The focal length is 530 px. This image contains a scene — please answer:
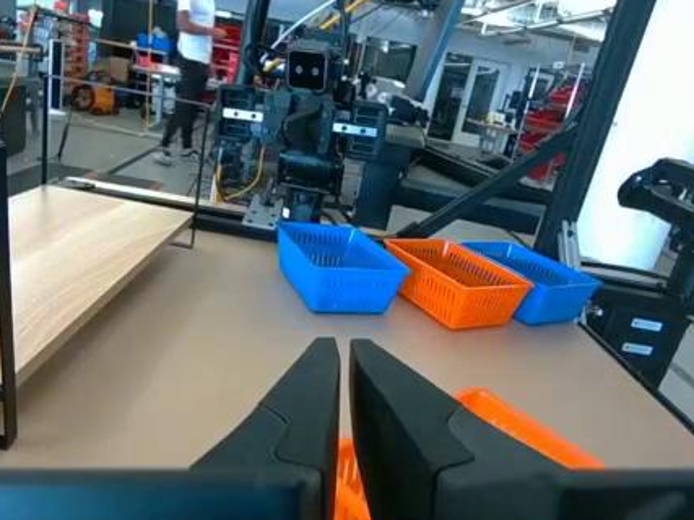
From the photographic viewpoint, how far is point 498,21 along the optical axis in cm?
293.0

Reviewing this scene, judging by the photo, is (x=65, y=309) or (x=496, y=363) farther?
(x=496, y=363)

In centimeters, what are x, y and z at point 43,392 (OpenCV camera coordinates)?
(-24.3, 10.6, 39.6)

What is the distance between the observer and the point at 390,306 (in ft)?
2.254

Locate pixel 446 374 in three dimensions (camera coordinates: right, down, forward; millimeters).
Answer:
(105, 124, 577)

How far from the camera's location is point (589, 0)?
287.1cm

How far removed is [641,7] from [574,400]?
54.5cm

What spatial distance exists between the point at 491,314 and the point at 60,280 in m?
0.512

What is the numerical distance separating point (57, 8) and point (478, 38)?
267.5 centimetres

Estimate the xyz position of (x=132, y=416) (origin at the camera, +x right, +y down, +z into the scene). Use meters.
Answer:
(-0.168, 0.123, 0.395)

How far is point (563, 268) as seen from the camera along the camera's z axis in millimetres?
804

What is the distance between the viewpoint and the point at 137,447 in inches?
14.48

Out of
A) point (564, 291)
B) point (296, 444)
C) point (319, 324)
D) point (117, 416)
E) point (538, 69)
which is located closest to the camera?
point (296, 444)

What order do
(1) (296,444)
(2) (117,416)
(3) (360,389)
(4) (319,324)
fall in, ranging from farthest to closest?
(4) (319,324), (2) (117,416), (3) (360,389), (1) (296,444)

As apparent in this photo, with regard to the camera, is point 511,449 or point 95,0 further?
point 95,0

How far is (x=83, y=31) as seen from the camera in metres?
3.373

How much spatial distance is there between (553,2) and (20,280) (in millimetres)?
3125

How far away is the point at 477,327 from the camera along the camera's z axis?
0.695 m

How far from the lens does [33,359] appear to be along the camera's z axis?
35.3 cm

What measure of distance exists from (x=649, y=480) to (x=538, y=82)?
130.40 inches

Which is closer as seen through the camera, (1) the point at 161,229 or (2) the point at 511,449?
(2) the point at 511,449

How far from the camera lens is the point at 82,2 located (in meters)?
3.324

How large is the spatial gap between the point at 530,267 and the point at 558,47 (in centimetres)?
255.7
